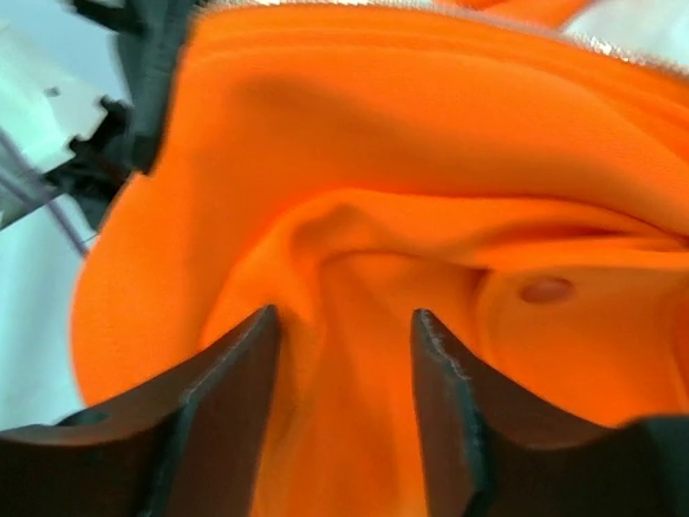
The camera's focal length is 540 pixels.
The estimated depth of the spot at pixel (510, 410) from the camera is 7.9cm.
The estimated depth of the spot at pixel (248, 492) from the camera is 11.9cm.
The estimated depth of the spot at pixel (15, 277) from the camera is 68.2cm.
